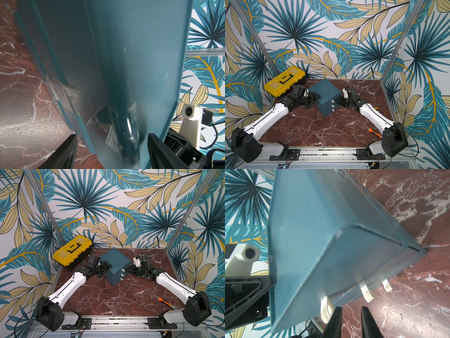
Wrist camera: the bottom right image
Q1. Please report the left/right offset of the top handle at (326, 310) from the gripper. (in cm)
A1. Left: 2.7 cm

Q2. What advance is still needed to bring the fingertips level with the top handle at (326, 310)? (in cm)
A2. Approximately 0.6 cm

